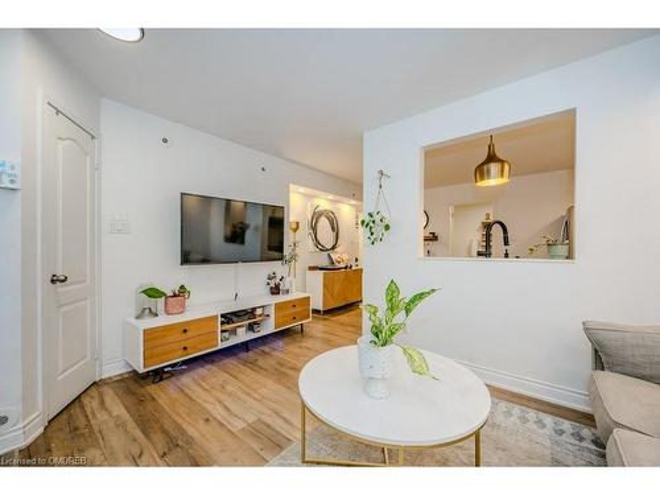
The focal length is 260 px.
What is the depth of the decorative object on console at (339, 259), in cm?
462.1
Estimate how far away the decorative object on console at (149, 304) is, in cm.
217.0
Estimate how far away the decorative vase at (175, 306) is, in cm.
225.8
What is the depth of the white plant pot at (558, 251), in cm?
186.9
